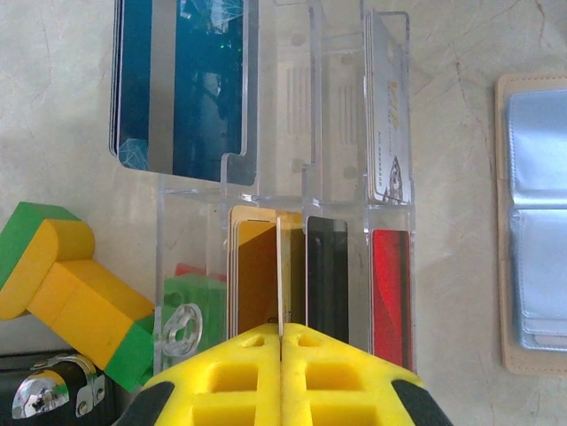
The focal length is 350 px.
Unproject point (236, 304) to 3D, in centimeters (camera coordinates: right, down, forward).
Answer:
(-1.2, 2.6, 10.1)

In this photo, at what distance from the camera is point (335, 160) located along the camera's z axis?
0.665 feet

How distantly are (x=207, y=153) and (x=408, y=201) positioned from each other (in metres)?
0.125

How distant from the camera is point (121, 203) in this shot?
0.729 ft

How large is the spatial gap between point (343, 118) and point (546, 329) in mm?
154

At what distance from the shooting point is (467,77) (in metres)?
0.198

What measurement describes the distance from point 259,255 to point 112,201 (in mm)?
156

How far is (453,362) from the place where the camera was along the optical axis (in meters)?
0.188

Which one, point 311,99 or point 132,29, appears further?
point 311,99

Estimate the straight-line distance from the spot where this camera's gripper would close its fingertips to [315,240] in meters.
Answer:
0.045

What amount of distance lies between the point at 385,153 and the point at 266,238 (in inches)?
3.33

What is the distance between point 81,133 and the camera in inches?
9.04

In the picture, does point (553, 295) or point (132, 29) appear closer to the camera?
point (132, 29)

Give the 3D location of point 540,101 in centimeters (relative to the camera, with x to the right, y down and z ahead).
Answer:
(14.3, -6.1, 18.7)

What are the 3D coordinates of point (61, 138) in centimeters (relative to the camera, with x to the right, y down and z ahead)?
(-14.6, -5.1, 23.2)

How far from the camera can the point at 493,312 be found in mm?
187

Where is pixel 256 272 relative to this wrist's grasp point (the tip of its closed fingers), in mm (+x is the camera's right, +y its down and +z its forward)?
(-7, -17, 12)

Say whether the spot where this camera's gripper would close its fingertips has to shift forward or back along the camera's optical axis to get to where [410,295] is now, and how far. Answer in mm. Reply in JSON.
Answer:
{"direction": "forward", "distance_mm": 83}

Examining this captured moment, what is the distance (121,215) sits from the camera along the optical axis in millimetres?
221

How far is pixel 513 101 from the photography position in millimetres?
189

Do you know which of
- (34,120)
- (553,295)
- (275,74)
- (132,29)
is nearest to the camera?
(132,29)

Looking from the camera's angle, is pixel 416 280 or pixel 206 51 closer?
pixel 206 51

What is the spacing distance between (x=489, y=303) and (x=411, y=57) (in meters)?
0.147

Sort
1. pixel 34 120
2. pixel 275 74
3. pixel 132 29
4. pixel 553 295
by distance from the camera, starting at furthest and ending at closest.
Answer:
pixel 34 120 → pixel 275 74 → pixel 553 295 → pixel 132 29

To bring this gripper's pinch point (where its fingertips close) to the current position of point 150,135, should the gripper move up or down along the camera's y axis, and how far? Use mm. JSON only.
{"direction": "up", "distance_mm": 59}

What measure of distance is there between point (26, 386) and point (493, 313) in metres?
0.234

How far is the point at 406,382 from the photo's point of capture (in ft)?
0.205
